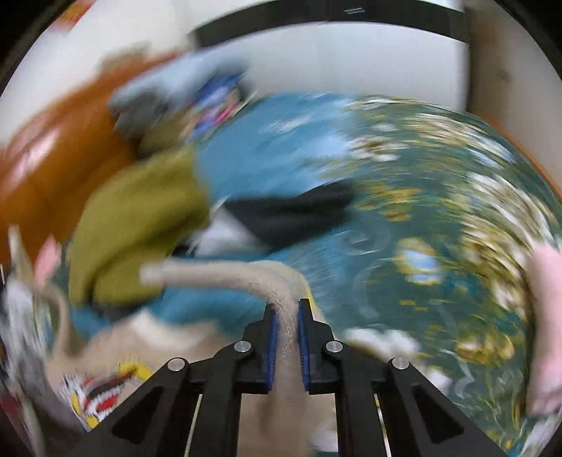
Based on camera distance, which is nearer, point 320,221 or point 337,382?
point 337,382

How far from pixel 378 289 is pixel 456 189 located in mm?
326

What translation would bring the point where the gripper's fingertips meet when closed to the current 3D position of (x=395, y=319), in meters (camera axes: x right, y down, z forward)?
(0.131, 0.049, 0.097)

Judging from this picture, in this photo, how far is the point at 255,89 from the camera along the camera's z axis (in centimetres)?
134.8

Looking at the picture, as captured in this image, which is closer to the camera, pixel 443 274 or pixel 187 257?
pixel 443 274

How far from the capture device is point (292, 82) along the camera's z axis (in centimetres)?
126.8

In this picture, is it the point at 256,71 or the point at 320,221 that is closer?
the point at 320,221

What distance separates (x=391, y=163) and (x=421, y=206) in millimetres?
164

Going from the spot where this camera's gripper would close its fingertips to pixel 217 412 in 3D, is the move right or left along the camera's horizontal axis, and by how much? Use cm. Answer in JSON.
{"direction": "left", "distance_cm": 2.0}

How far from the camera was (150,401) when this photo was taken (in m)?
0.047

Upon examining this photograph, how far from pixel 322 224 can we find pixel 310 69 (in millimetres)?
1506

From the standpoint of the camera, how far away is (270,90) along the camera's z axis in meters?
1.339

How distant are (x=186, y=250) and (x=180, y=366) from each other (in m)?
0.329

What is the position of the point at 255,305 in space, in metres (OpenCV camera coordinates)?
(-0.038, 0.073, 0.269)

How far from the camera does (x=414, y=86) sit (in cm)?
100.6

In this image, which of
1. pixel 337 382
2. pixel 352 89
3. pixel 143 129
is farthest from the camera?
pixel 352 89

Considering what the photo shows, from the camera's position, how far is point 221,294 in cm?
29.3

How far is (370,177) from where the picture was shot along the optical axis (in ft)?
1.369

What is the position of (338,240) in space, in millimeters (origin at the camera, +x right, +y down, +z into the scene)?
(82, -11, 323)

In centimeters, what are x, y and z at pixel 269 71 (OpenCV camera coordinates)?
(-11.2, -132.1, 122.0)

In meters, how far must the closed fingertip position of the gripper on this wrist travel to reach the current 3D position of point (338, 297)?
0.152

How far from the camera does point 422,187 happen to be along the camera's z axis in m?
0.370

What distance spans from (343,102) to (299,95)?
1.316ft

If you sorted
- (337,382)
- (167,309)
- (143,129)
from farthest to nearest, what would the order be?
(143,129), (167,309), (337,382)

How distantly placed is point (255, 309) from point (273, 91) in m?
1.674

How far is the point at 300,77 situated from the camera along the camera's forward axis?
1.227 meters

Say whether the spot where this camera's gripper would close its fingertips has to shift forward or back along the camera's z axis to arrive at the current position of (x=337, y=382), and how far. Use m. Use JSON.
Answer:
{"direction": "back", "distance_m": 0.066}
